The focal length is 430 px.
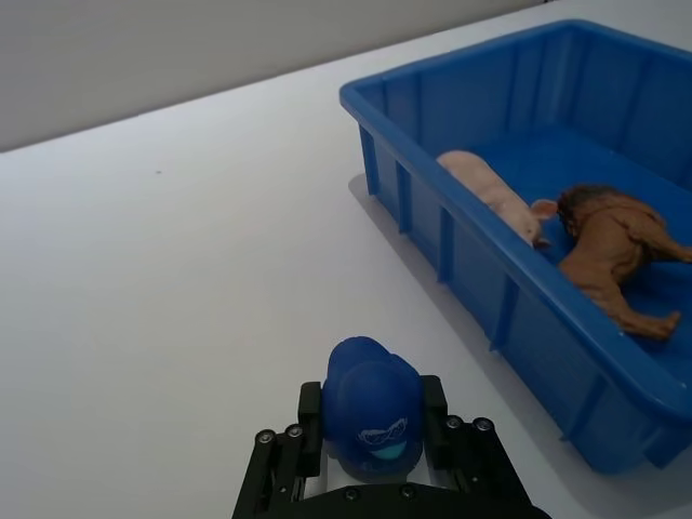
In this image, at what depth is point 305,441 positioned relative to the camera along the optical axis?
149mm

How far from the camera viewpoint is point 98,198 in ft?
1.012

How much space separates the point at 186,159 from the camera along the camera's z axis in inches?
13.23

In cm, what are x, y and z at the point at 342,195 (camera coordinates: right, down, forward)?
(-0.4, -3.9, 28.9)

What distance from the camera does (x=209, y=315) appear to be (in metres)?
0.226

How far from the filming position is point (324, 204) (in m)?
0.283

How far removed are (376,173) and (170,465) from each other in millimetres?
187

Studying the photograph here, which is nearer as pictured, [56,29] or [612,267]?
[612,267]

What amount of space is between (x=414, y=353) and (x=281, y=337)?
66mm

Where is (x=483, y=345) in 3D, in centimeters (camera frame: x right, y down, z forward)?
(6.3, 4.3, 19.6)

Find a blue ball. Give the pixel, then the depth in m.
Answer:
(373, 406), 0.136 m

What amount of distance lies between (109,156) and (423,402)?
0.328 m

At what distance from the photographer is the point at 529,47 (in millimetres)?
270

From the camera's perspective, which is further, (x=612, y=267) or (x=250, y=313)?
(x=250, y=313)

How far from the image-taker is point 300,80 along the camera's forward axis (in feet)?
1.424

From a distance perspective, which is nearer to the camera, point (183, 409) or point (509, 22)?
point (183, 409)

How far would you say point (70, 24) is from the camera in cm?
37.1

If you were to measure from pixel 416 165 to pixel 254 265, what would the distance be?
0.389 ft
